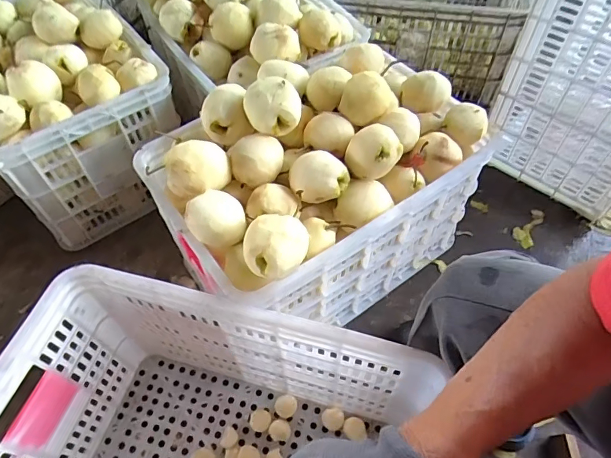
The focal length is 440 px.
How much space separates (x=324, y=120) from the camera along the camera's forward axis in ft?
2.207

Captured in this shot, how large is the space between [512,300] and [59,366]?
582 mm

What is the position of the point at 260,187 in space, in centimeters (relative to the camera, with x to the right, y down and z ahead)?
(-6.4, -5.9, 62.8)

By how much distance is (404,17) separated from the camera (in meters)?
1.104

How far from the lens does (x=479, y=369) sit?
0.317 metres

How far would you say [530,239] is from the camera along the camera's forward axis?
0.949m

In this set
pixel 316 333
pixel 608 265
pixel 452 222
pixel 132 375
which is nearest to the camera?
pixel 608 265

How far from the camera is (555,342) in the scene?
0.304 meters

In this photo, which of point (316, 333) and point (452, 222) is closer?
point (316, 333)

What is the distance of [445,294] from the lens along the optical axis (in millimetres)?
418

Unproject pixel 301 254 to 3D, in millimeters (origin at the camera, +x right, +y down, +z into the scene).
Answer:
(-4, 31, 542)

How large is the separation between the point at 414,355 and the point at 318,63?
58.5cm

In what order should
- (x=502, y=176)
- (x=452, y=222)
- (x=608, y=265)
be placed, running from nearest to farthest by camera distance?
(x=608, y=265), (x=452, y=222), (x=502, y=176)

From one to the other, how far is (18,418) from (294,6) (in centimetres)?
80.6

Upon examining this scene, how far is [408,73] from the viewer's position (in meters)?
0.825

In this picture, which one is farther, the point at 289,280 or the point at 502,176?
the point at 502,176

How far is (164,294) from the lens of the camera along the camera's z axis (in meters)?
0.572

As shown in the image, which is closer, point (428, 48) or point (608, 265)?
point (608, 265)

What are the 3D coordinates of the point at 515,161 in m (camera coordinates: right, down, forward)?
(0.496, -0.159, 1.036)

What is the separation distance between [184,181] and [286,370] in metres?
0.329

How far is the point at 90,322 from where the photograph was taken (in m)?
0.658

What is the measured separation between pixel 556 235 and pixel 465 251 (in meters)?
0.204

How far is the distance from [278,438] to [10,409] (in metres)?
0.383
